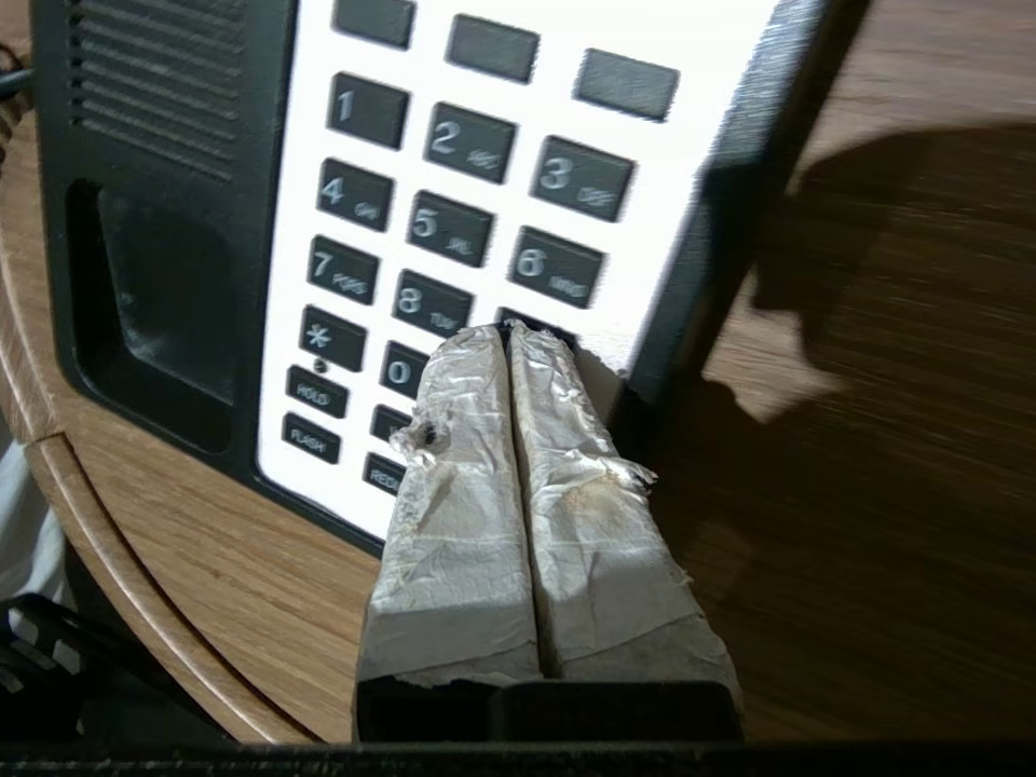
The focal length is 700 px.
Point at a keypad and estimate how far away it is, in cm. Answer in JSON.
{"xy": [452, 225], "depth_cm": 11.9}
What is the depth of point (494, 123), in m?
0.111
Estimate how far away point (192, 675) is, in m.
0.229
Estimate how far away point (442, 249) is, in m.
0.122
